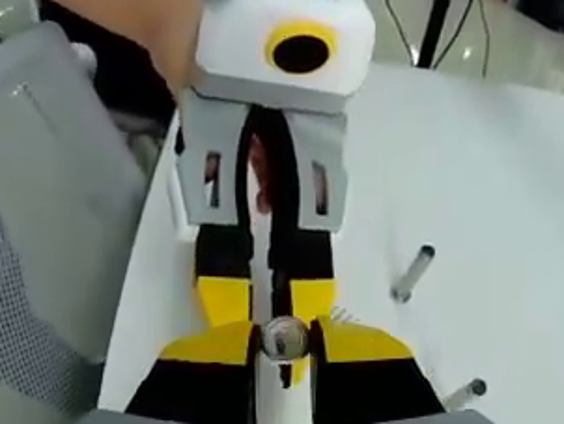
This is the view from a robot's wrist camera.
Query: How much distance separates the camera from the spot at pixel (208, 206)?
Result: about 16.3 centimetres
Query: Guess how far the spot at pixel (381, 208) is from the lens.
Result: about 36.1 centimetres
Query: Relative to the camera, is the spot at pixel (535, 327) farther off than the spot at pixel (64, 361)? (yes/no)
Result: yes
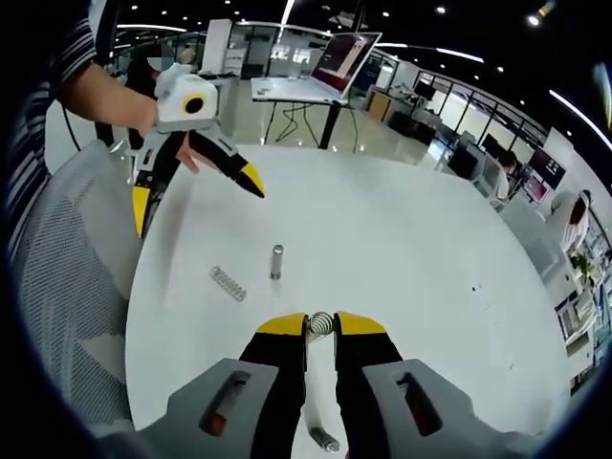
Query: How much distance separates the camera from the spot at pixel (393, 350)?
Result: about 6.4 centimetres
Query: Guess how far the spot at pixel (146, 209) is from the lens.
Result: about 14.7 centimetres
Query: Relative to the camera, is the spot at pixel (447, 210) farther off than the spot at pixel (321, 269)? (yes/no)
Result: yes
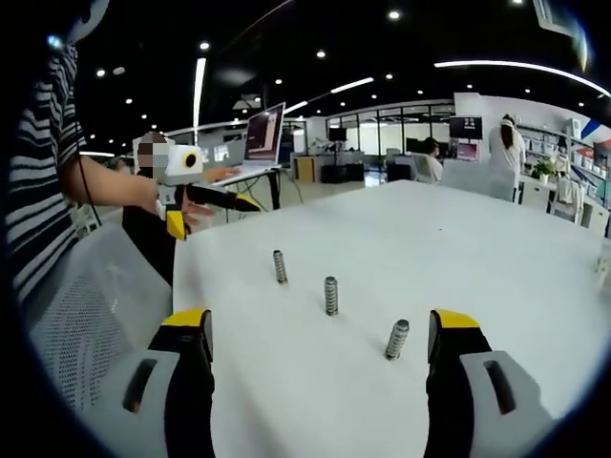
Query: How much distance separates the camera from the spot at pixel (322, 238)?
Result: about 47.1 centimetres
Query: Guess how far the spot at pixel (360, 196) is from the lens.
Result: about 83.0 centimetres
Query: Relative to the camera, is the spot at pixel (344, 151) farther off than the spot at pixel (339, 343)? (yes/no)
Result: yes
